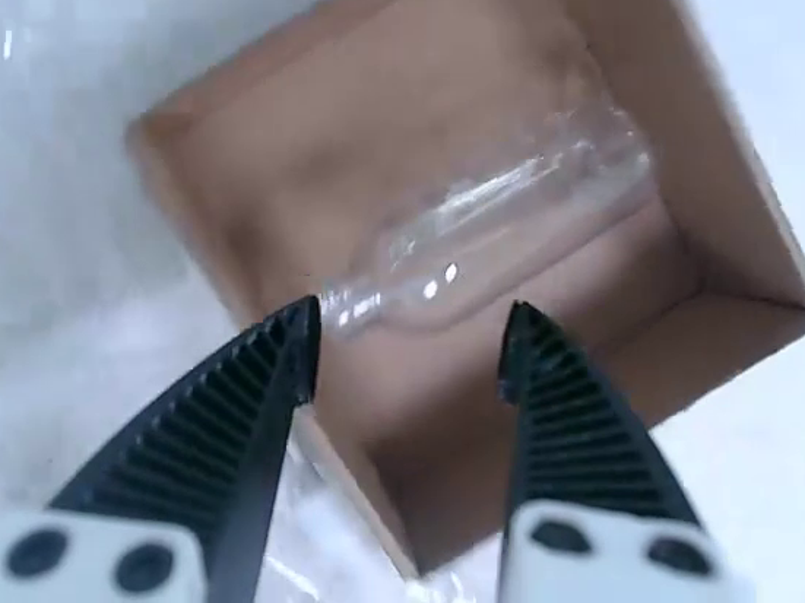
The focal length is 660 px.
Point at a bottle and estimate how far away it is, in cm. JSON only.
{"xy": [507, 224], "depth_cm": 25.4}
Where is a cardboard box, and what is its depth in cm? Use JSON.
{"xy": [526, 10], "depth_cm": 25.2}
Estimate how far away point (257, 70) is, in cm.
22.5
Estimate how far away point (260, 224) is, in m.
0.24
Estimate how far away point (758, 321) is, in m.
0.23
